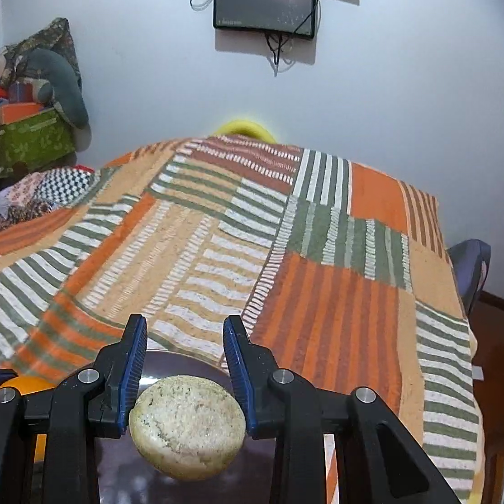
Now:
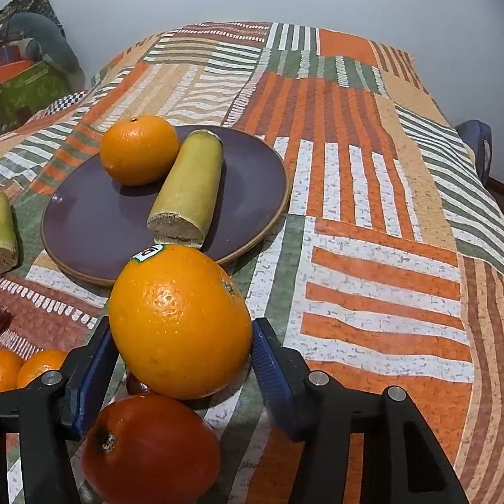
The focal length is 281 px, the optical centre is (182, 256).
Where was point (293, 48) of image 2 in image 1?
[323, 199]
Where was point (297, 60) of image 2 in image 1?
[325, 225]
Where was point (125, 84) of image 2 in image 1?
[122, 230]
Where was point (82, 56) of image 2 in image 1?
[94, 115]
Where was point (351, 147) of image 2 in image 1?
hidden
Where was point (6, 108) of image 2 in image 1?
[6, 152]
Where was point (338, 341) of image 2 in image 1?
out of view
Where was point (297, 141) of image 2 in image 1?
hidden
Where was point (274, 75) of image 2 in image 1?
[297, 257]
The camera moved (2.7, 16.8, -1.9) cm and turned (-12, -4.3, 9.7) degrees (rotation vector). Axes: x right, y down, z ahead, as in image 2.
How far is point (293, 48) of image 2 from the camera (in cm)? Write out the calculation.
Same point in image 1: (323, 199)
Lens distortion: too large to triangulate
Estimated depth ≈ 37.4 cm
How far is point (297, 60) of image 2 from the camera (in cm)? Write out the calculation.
Same point in image 1: (325, 225)
Lens distortion: too large to triangulate
Estimated depth ≈ 34.9 cm
